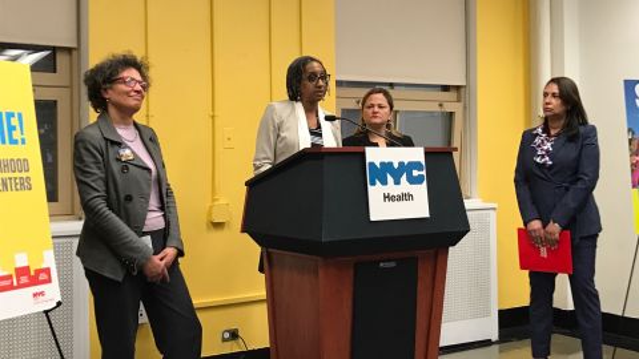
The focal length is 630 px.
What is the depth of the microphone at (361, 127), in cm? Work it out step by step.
Opposite edges: (324, 116), (402, 144)
Physical size across the view ≈ 30.0 cm
Apparent size = √((402 - 324)² + (144 - 116)²) = 83 px
Depth = focal length × physical size / apparent size = 630 × 30.0 / 83 = 227.7 cm
